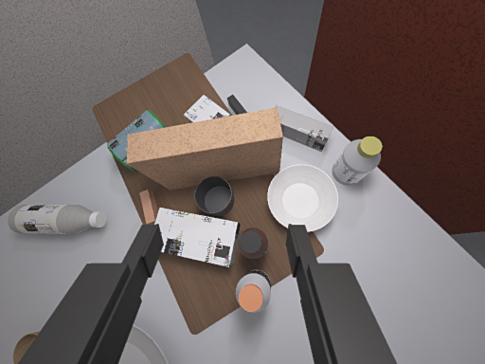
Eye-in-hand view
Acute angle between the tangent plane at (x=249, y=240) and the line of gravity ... 90°
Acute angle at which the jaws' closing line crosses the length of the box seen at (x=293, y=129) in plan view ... 28°
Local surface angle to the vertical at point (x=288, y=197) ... 89°
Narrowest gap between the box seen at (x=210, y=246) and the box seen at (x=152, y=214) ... 1 centimetre
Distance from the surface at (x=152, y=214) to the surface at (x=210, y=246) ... 14 centimetres
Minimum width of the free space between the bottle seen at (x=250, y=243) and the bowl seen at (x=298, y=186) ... 3 centimetres
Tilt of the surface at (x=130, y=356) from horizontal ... 0°
